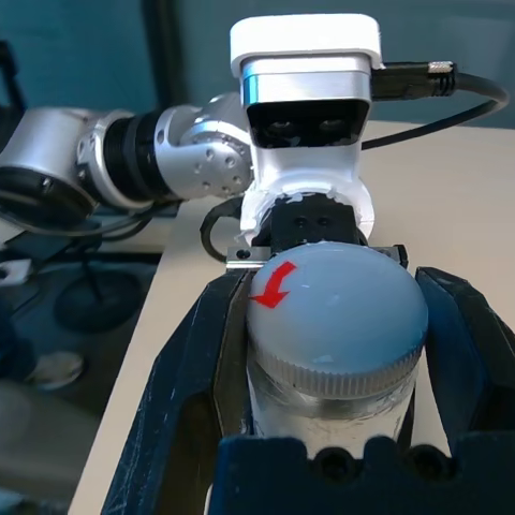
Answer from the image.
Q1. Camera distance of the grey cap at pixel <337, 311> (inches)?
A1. Looks like 4.5in.

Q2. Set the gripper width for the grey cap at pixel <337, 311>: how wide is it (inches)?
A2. Something like 1.9in.

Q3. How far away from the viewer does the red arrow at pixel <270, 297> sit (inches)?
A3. Its depth is about 4.7in.

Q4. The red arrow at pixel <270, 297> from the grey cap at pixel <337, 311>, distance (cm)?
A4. Approximately 1.9cm.

